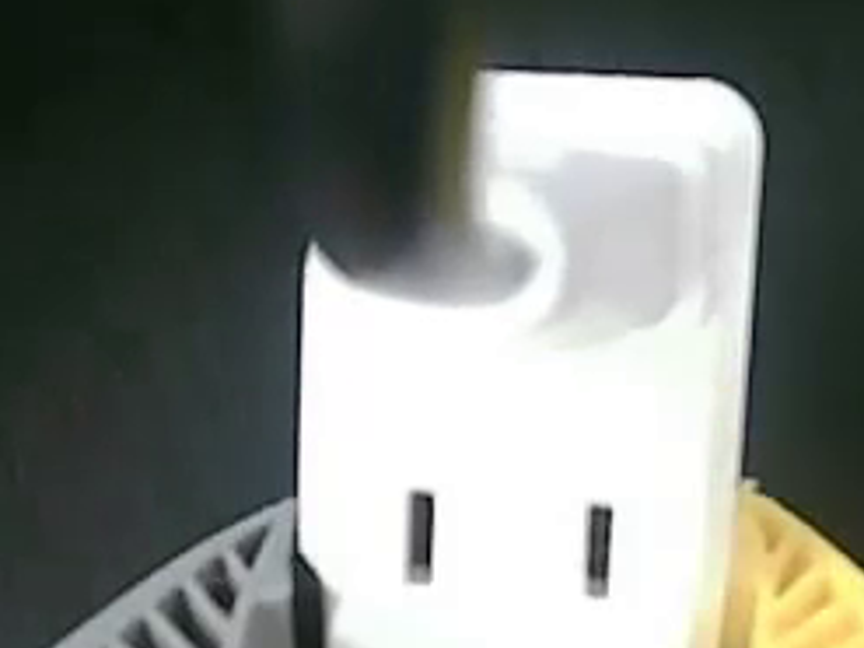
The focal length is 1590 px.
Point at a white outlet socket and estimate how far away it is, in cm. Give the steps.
Pixel: (522, 453)
Opposite edges: (300, 413), (743, 445)
Size in the image = √((743 - 300)² + (445 - 413)²) = 444 px
Actual size ≈ 3.2 cm
Depth = focal length × actual size / size in the image = 1590 × 3.2 / 444 = 11.5 cm
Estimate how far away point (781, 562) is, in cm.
12.0
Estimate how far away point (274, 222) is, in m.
0.17
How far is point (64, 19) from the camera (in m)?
0.18
